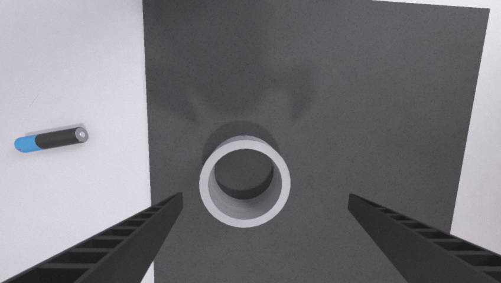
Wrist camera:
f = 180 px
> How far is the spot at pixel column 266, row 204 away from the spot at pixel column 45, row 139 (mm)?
254
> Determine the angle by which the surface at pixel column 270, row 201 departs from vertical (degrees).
0
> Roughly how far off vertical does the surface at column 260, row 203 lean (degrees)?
0
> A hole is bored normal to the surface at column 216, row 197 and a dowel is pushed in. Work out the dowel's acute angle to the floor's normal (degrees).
90
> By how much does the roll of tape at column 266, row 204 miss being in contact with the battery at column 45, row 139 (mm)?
143
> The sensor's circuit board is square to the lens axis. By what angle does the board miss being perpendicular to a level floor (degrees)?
82
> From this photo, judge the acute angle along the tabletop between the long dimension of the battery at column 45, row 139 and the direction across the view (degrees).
10
